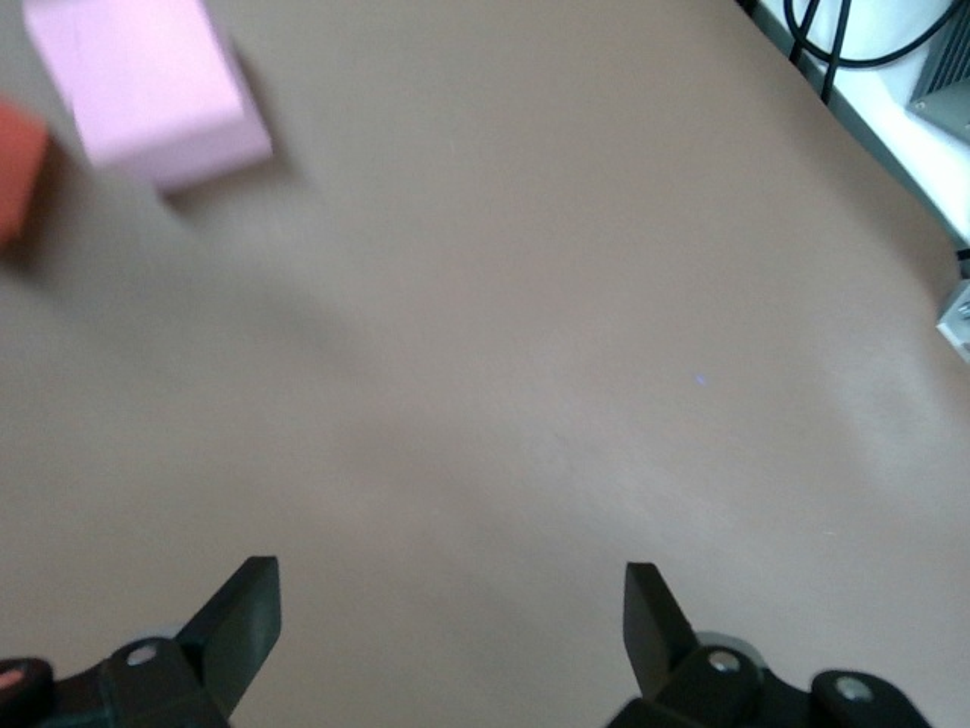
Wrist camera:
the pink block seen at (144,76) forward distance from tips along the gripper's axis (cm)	8
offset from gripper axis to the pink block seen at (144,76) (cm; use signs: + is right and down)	-13, -17
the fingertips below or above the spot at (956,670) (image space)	above
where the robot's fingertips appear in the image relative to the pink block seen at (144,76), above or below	below
